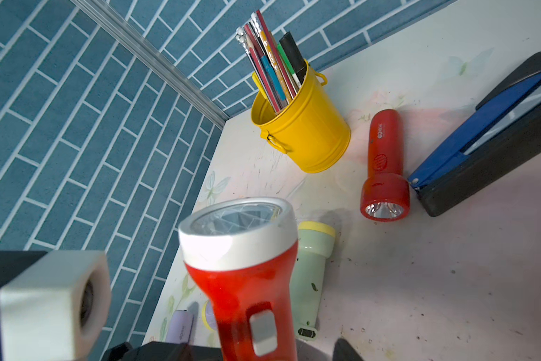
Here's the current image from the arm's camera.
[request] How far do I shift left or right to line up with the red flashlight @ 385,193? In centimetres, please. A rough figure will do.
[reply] right by 13 cm
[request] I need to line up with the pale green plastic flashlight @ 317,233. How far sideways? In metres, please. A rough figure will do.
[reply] right by 0.07 m
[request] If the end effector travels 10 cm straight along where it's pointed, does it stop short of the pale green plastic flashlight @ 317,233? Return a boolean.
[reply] true
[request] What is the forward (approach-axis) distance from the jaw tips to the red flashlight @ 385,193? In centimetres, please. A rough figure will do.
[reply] about 16 cm
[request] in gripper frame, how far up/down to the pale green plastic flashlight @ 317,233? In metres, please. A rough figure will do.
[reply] down by 0.05 m
